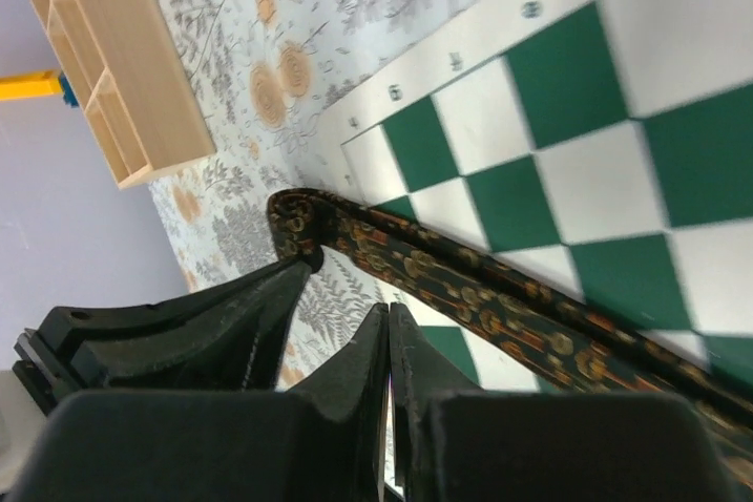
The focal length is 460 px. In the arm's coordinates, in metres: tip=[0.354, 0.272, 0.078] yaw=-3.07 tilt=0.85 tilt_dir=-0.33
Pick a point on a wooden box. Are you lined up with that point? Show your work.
Wooden box: pixel (108, 34)
Where the gripper would land, going straight down: (513, 235)
Gap right in the picture ≈ -0.322 m
Gap up in the picture ≈ 0.056 m
Picture right, in the arm's axes = (cos(yaw), sin(yaw)) = (cos(-3.07), sin(-3.07)) = (-0.997, -0.072)
Picture up, in the arm's axes = (-sin(yaw), cos(yaw)) = (0.072, -0.997)
Move = gap right · picture right + gap up · picture up = -0.322 · (-0.997, -0.072) + 0.056 · (0.072, -0.997) = (0.325, -0.033) m
Goal = tip + move = (0.354, 0.272) + (0.325, -0.033) = (0.679, 0.239) m
Distance to move = √(0.325² + (-0.033)²) = 0.327 m
Lined up (within 0.02 m)? 0.327 ≥ 0.02, so no
